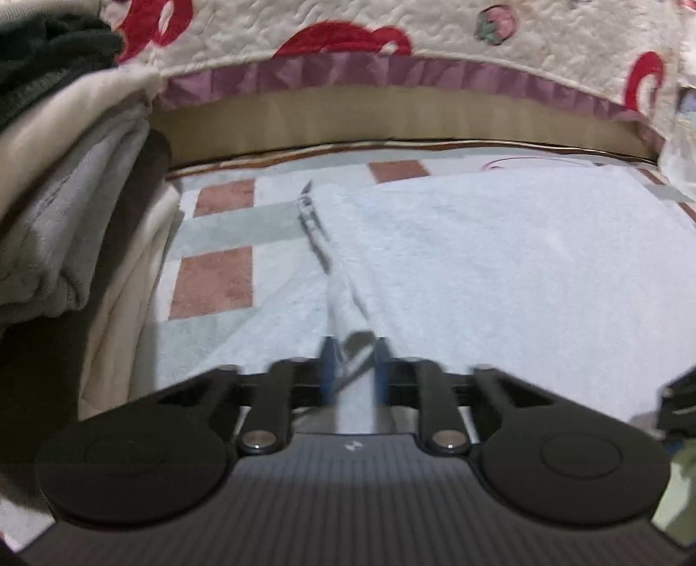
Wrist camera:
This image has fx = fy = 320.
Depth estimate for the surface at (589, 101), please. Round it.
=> Approx. 41 cm.
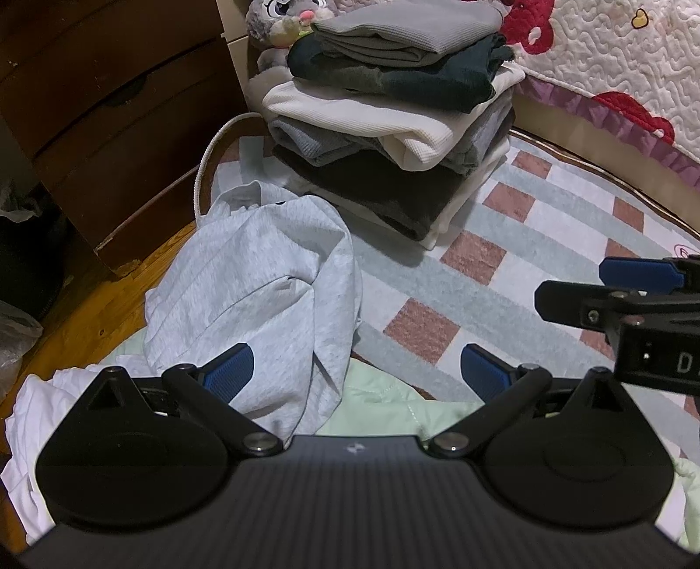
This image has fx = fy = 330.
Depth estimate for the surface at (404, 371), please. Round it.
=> Approx. 30 cm.
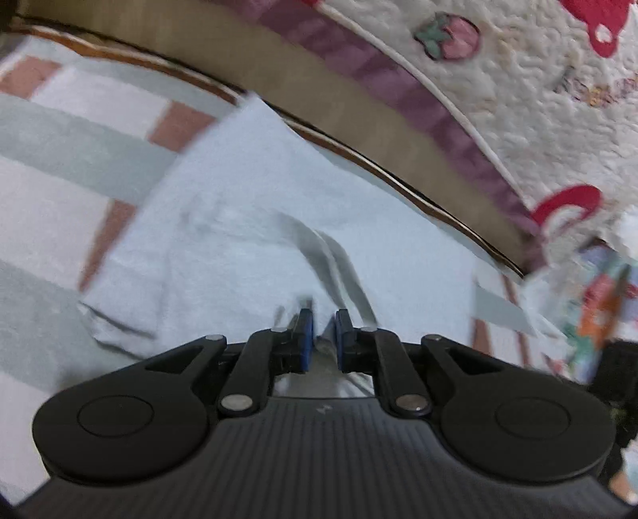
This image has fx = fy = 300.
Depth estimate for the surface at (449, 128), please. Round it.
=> Approx. 33 cm.
